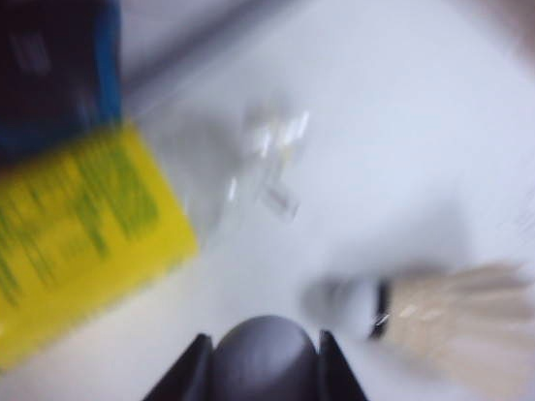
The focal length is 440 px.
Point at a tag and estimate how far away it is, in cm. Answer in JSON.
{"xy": [91, 222], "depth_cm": 14.7}
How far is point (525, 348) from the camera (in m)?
0.184
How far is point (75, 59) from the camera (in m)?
0.176
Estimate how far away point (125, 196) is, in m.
0.152
